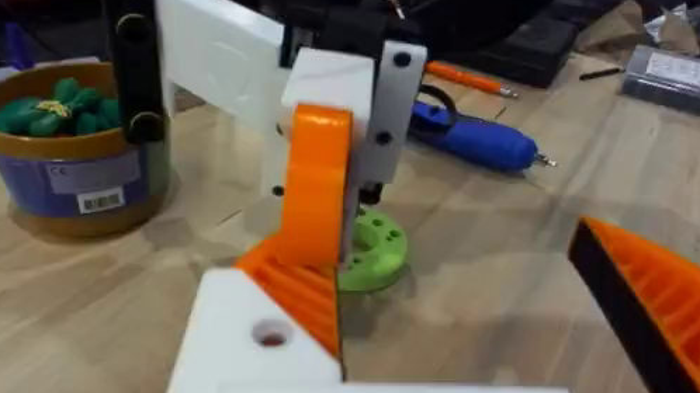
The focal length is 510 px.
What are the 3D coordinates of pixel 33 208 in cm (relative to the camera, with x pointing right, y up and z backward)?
(-23.8, -0.9, -37.8)

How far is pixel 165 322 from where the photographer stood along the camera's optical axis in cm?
34.9

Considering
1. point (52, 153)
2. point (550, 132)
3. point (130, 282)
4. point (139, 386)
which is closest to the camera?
point (139, 386)

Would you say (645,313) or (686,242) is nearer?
(645,313)

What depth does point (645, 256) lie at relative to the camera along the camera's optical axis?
142 millimetres

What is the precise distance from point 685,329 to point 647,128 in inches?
25.97

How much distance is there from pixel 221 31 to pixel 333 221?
164 mm

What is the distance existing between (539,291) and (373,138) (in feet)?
0.803

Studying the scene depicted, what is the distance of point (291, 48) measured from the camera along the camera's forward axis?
9.37 inches

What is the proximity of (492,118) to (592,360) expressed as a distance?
0.372m

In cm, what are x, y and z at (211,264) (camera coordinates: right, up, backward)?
(-10.9, -5.3, -39.8)

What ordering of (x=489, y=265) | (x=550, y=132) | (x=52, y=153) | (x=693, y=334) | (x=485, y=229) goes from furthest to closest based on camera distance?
(x=550, y=132) → (x=485, y=229) → (x=489, y=265) → (x=52, y=153) → (x=693, y=334)

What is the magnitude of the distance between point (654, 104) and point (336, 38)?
70.2 centimetres

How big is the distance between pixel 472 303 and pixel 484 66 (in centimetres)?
49.6

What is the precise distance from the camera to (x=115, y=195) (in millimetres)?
387

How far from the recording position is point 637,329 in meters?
0.133

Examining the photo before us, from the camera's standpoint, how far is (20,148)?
1.128 ft

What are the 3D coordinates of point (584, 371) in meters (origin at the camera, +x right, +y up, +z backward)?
(0.161, -0.120, -0.353)

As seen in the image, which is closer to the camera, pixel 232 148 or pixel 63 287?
pixel 63 287

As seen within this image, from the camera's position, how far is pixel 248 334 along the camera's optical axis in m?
0.108

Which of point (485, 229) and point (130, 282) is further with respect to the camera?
point (485, 229)

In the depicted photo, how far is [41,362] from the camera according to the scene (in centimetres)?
31.3

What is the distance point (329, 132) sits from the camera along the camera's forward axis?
16.0 cm
